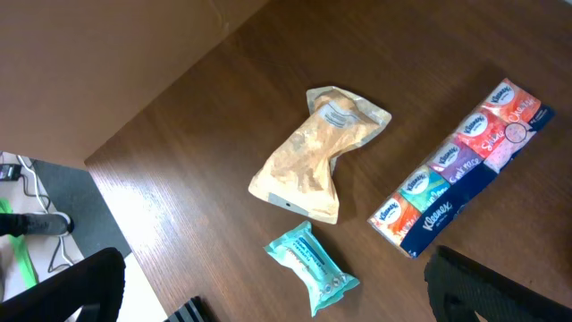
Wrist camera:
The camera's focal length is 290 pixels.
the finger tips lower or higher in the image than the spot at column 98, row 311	Higher.
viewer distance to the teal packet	408 mm.
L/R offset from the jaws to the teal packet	Right by 15 mm.
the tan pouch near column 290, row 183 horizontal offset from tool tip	Right by 6 mm.
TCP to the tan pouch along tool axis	317 mm.
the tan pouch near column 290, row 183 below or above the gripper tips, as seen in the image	Above.
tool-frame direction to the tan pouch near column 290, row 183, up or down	Down.
